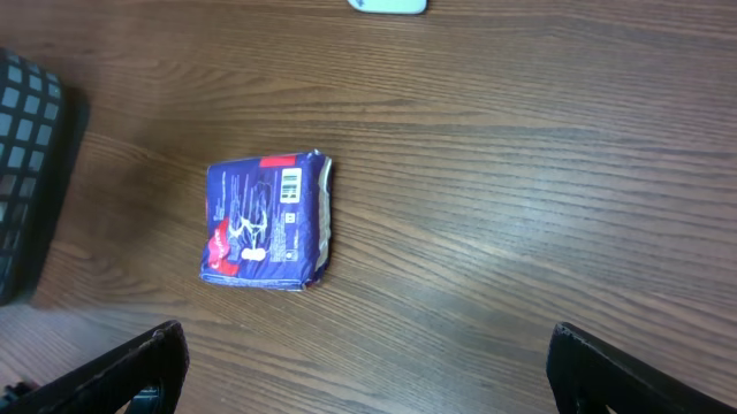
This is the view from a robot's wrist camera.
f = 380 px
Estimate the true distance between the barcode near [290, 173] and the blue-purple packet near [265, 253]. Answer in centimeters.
7.8 cm
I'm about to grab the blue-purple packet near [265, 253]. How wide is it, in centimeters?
12.3 cm
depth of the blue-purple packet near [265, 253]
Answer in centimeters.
34.1 cm
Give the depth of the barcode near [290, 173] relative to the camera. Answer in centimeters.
34.7 cm
